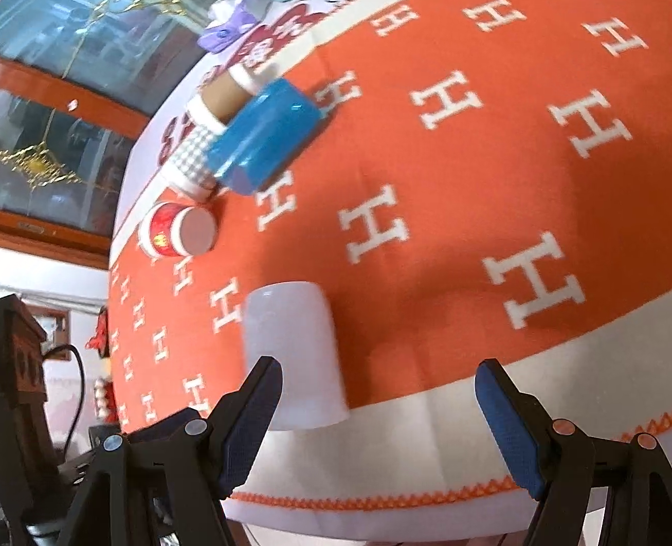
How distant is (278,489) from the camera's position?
0.769 feet

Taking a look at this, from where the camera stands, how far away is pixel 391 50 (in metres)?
0.248

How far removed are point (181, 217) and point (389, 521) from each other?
333mm

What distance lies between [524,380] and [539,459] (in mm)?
105

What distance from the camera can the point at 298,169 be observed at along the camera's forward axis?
0.281m

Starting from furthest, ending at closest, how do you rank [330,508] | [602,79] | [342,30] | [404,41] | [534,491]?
1. [342,30]
2. [404,41]
3. [330,508]
4. [602,79]
5. [534,491]

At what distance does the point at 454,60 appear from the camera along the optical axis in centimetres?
20.7

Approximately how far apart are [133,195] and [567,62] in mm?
799

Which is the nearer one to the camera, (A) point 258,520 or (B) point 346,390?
(B) point 346,390

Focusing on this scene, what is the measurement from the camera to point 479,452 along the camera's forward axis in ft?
0.498

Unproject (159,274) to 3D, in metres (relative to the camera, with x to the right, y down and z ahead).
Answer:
(-0.271, 0.000, 0.426)

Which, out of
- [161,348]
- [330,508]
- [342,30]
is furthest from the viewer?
[161,348]

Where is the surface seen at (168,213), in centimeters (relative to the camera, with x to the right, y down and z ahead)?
(-19.0, -6.7, 31.4)

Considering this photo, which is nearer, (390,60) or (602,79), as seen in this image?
(602,79)

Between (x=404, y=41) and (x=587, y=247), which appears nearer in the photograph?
(x=587, y=247)

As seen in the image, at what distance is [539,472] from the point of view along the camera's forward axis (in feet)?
0.183

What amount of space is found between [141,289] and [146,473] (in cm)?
48.6

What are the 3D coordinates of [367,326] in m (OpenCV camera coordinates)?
(0.021, 0.036, 0.212)

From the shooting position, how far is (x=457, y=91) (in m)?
0.201

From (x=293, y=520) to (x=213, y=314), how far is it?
0.221 metres

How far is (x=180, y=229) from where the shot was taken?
11.81 inches

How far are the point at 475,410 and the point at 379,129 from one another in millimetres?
219

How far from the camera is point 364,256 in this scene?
22.3cm
